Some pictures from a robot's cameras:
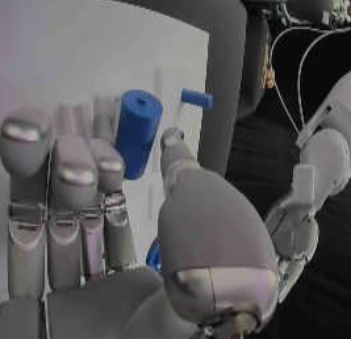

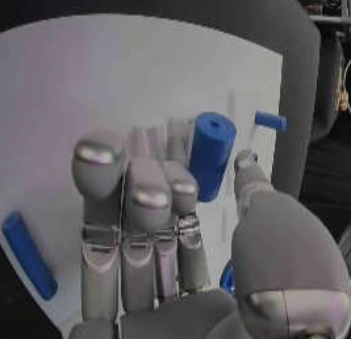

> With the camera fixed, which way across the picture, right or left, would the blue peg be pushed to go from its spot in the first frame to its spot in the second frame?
Right
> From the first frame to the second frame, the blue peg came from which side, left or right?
Left
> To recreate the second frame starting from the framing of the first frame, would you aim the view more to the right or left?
Left
